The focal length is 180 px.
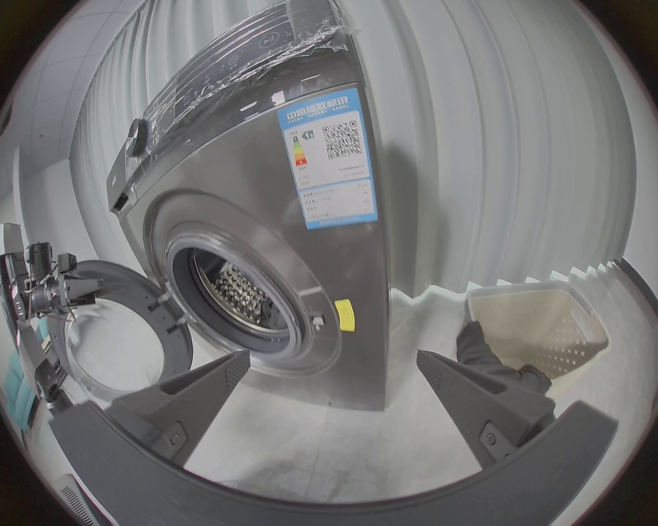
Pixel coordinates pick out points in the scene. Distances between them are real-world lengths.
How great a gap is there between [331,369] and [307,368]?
0.204 ft

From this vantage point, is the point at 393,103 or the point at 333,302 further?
the point at 393,103

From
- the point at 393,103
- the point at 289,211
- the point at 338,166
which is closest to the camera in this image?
the point at 338,166

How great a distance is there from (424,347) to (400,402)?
9.48 inches

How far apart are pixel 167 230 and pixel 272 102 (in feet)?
0.922

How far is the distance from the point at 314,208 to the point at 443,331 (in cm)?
77.7

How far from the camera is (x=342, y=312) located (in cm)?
22.2

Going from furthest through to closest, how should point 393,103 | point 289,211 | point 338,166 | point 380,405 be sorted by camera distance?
point 393,103 > point 380,405 > point 289,211 > point 338,166

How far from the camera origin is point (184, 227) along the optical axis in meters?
0.225

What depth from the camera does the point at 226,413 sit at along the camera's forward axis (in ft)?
1.630

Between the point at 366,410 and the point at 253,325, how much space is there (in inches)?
17.49

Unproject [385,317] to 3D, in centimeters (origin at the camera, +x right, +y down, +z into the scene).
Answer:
(7.0, 6.9, 21.3)

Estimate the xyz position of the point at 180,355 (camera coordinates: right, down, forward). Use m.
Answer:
(-0.409, 0.256, 0.363)

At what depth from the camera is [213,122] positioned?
4.94 inches

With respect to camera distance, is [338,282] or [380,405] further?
[380,405]

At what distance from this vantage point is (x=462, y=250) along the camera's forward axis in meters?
0.677

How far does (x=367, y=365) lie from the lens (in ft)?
0.936

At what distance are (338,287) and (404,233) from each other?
612 mm

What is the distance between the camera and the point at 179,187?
17.7 centimetres

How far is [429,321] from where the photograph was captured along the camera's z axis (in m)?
0.714

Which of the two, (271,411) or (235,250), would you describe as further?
(271,411)

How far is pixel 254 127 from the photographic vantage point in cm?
12.6

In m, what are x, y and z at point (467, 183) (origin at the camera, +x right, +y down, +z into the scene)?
(0.532, -0.306, 0.541)
